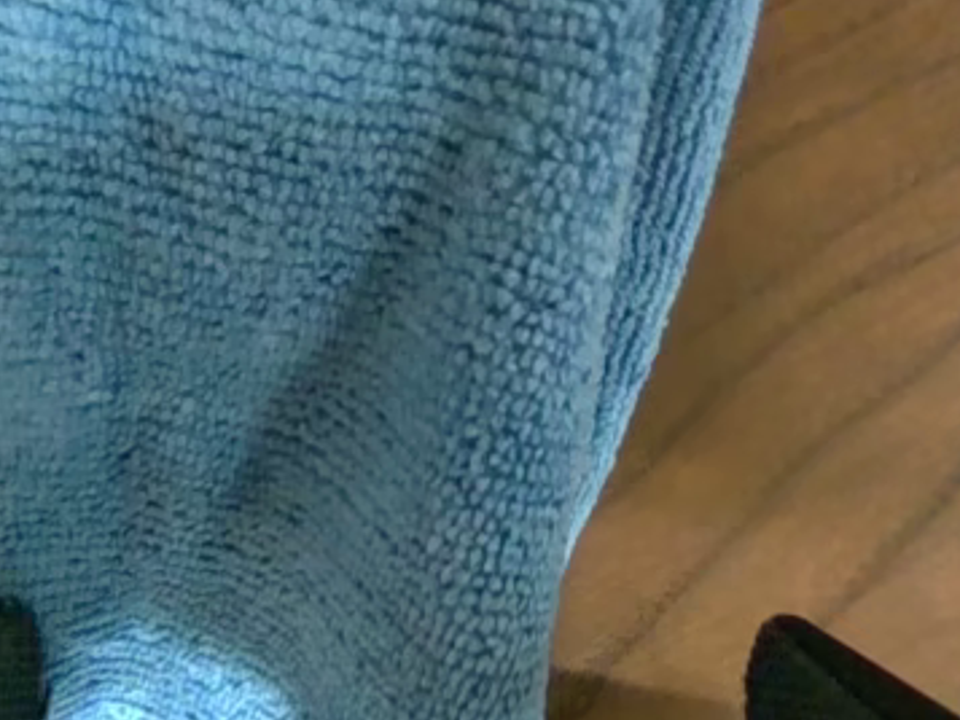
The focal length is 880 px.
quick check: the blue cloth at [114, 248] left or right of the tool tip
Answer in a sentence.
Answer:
To reach the blue cloth at [114, 248], the hand has to go left.
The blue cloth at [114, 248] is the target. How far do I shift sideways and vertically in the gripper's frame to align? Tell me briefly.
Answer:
You'd move 27 mm to the left and 46 mm up.
